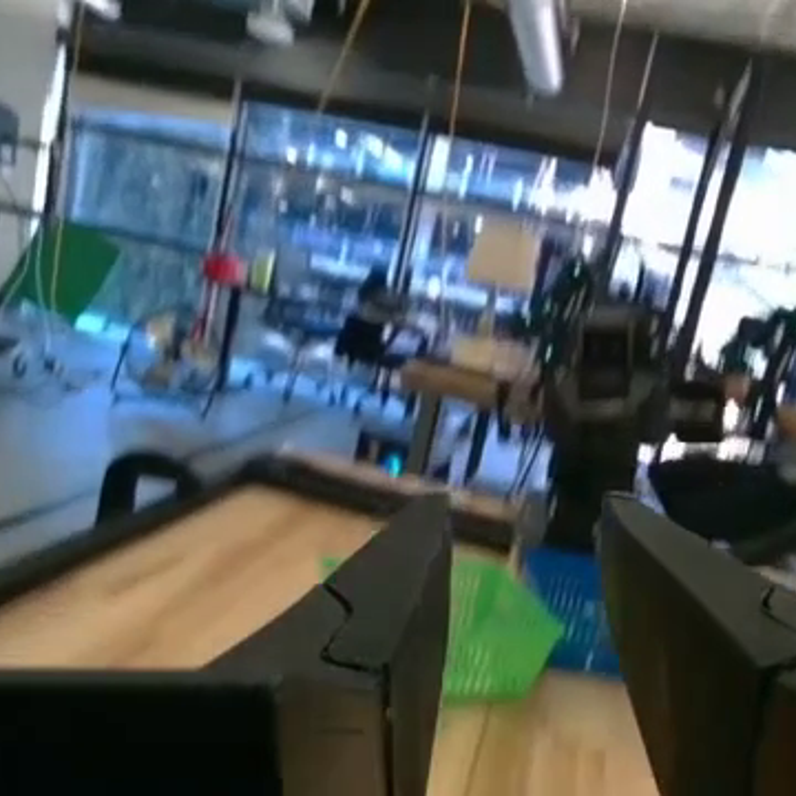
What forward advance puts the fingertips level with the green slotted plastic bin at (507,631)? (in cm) 32.4
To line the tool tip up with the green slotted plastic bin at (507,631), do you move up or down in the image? down
